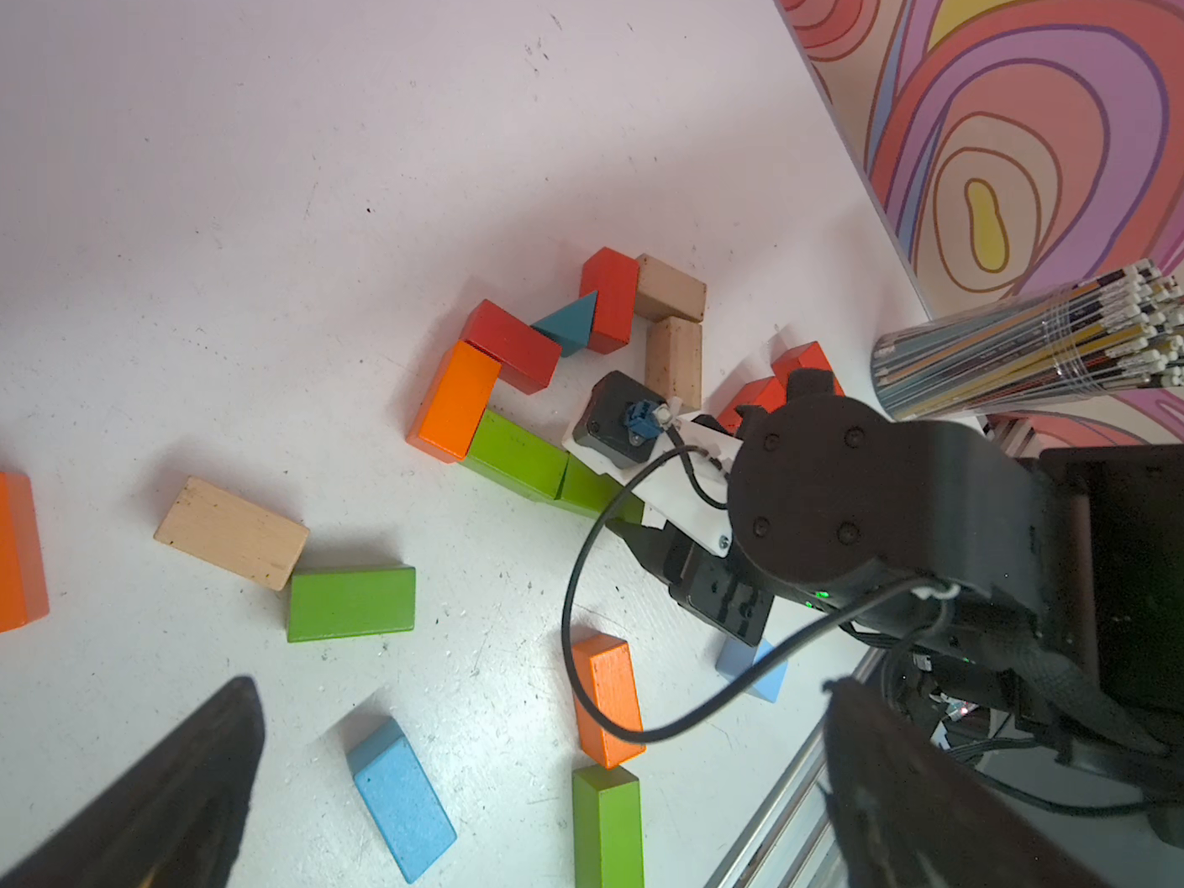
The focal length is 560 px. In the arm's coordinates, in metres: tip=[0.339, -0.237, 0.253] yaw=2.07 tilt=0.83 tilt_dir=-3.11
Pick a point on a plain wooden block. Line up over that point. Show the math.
Plain wooden block: pixel (231, 533)
Spot straight below the gripper: (348, 599)
Error right in the picture: about -0.054 m
Error up in the picture: about 0.030 m
Picture right, in the arm's axes = (cos(yaw), sin(yaw)) = (cos(2.07), sin(2.07)) = (-0.479, 0.878)
Picture up, in the arm's axes = (-sin(yaw), cos(yaw)) = (-0.878, -0.479)
Move = error right * picture right + error up * picture up = -0.054 * (-0.479, 0.878) + 0.030 * (-0.878, -0.479) = (0.000, -0.062) m
Target = tip + move = (0.339, -0.237) + (0.000, -0.062) = (0.339, -0.299) m
Distance to move = sqrt(0.000^2 + (-0.062)^2) = 0.062 m
Lined up already (within 0.02 m)? 0.062 >= 0.02, so no
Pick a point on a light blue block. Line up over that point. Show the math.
Light blue block: pixel (388, 774)
Spot straight below the gripper: (348, 599)
Error right in the picture: about 0.025 m
Error up in the picture: about -0.076 m
Picture right, in the arm's axes = (cos(yaw), sin(yaw)) = (cos(2.07), sin(2.07)) = (-0.479, 0.878)
Picture up, in the arm's axes = (-sin(yaw), cos(yaw)) = (-0.878, -0.479)
Move = error right * picture right + error up * picture up = 0.025 * (-0.479, 0.878) + (-0.076) * (-0.878, -0.479) = (0.055, 0.058) m
Target = tip + move = (0.339, -0.237) + (0.055, 0.058) = (0.394, -0.179) m
Distance to move = sqrt(0.055^2 + 0.058^2) = 0.080 m
Lined up already (within 0.02 m)? 0.080 >= 0.02, so no
